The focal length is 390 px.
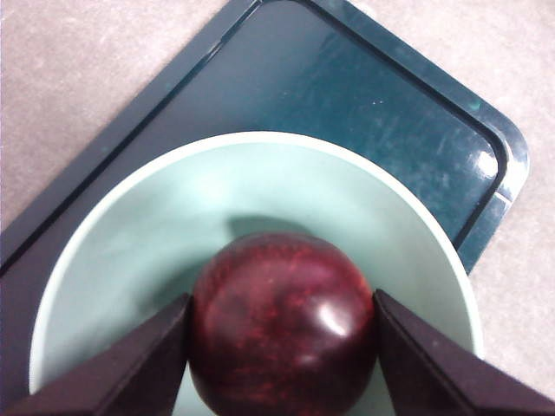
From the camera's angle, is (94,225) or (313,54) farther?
(313,54)

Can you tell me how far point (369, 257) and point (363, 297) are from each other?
0.035 meters

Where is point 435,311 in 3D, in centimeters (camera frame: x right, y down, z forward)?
(4.7, 3.2, 12.3)

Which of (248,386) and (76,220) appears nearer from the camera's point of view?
(248,386)

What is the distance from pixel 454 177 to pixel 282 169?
0.307 feet

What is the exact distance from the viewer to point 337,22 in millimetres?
194

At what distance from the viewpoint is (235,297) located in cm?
10.4

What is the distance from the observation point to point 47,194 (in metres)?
0.161

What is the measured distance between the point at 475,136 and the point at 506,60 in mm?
51

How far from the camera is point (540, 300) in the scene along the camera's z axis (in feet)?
0.584

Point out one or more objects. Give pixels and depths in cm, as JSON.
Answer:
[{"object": "bowl", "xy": [259, 181], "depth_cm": 14.0}, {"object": "plum", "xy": [283, 322], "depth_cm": 9.9}, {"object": "tray", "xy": [347, 87], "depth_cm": 18.9}]

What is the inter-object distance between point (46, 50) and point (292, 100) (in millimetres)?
115

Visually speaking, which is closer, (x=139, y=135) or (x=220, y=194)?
(x=220, y=194)

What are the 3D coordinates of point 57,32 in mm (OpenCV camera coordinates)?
(-106, -82, 184)

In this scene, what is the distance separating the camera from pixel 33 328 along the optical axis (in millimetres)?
152

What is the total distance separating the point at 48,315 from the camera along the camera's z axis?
10.1 centimetres

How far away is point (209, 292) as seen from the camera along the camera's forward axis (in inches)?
4.29

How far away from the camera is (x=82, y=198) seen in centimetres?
16.4
